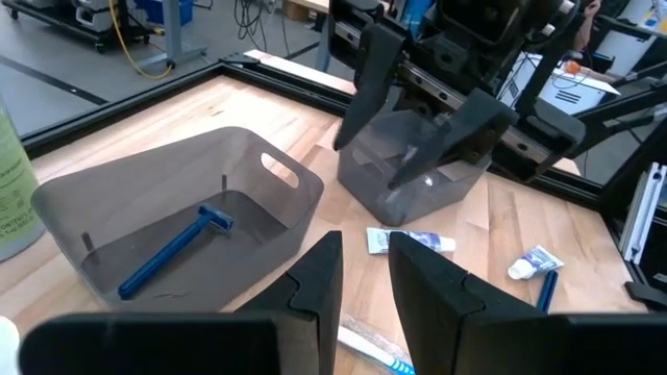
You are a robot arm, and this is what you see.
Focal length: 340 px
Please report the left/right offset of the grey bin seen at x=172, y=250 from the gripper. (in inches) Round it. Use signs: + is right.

-6

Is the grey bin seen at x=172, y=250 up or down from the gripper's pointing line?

down

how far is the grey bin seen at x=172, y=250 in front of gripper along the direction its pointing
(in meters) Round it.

0.17

